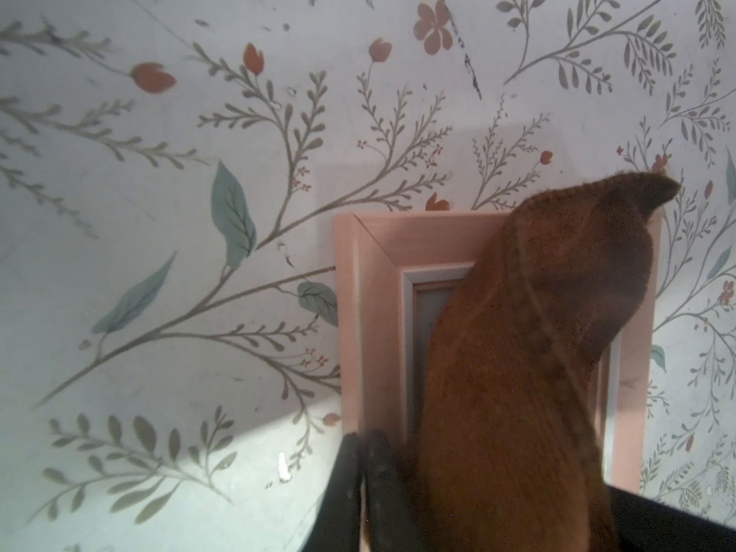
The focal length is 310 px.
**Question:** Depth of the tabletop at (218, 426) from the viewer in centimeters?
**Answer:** Depth: 9.8cm.

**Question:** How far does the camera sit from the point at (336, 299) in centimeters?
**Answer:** Somewhere near 10.4cm.

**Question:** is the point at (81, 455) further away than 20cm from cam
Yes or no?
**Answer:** no

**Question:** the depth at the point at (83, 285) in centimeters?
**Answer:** Approximately 8.3cm.

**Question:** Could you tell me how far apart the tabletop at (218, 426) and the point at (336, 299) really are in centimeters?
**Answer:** My estimate is 5.2cm.

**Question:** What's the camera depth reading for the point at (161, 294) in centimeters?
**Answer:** I'd estimate 8.9cm.

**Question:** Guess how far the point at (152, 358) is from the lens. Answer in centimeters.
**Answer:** 9.0cm.

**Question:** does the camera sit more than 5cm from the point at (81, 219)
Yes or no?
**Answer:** yes

